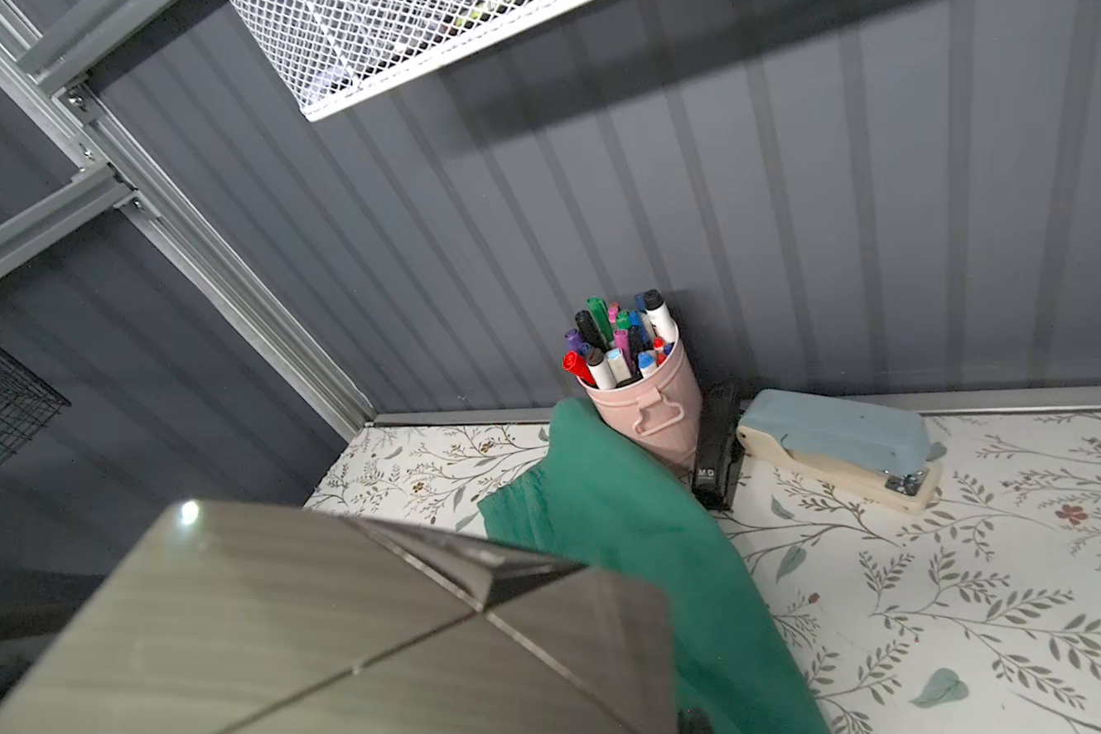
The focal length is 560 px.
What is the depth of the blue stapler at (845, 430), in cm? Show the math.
Real span ≈ 6.4 cm
Endpoints: (828, 481), (855, 402)
Span in the image = √((855 − 828)² + (481 − 402)²) = 83 px
Depth = focal length × real span ÷ span in the image = 560 × 6.4 ÷ 83 = 43.2 cm
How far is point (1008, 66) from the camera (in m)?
0.316
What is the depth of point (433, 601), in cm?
6.4
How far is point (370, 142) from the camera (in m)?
0.499
